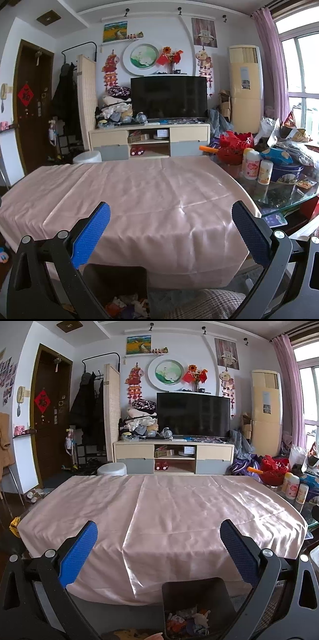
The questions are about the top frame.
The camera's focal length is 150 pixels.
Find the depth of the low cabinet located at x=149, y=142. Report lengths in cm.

180.5 centimetres.

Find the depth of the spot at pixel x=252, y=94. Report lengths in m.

1.586 metres.

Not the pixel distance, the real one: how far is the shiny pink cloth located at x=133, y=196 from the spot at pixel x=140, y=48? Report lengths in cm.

228.4 centimetres.

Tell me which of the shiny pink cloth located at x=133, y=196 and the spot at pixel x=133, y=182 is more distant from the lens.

The spot at pixel x=133, y=182.

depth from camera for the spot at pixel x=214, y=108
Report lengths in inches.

83.5 inches.

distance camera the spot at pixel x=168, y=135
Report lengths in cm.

177.1 centimetres.

